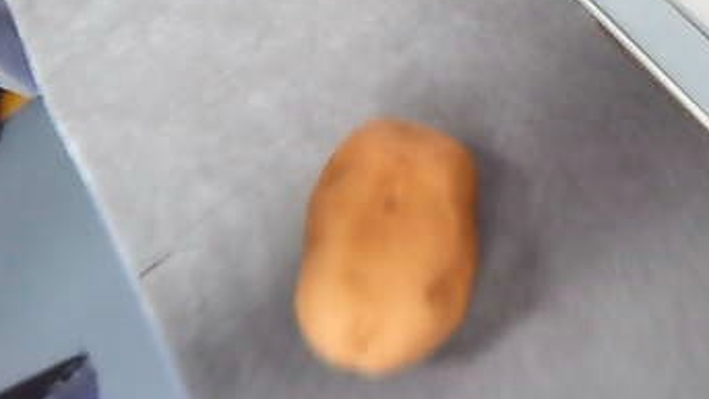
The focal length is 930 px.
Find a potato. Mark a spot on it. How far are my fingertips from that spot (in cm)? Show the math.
Where the fingertips would meet: at (433, 379), depth ≈ 13.4 cm
Potato: at (387, 273), depth ≈ 30.2 cm
Ahead = object depth − fingertip depth = 30.2 − 13.4 = 16.8 cm
Right of the fingertips ≈ -1.5 cm
Down from the fingertips ≈ -0.2 cm
Straight-line distance = √(ahead² + right² + down²) = √(16.8² + (-1.5)² + (-0.2)²) = 16.9 cm
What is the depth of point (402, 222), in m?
0.306
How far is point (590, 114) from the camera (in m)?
0.351
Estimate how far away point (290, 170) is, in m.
0.393
